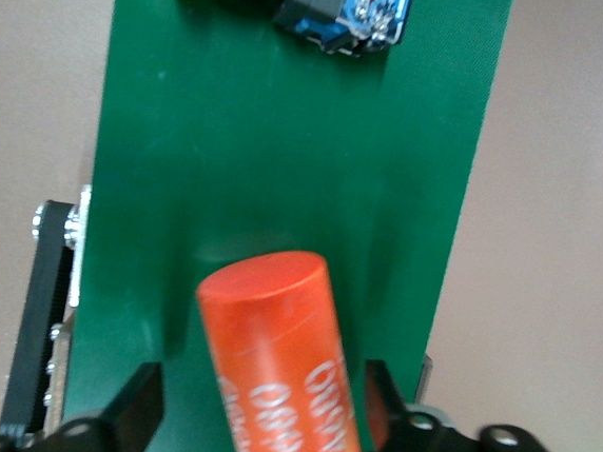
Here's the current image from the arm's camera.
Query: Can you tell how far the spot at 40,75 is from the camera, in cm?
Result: 19.4 cm
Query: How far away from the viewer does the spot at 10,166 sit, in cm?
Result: 19.8 cm
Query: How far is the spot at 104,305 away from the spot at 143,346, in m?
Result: 0.022 m
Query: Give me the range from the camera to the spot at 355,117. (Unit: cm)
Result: 16.0 cm
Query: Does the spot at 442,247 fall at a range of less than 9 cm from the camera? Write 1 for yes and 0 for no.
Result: 0
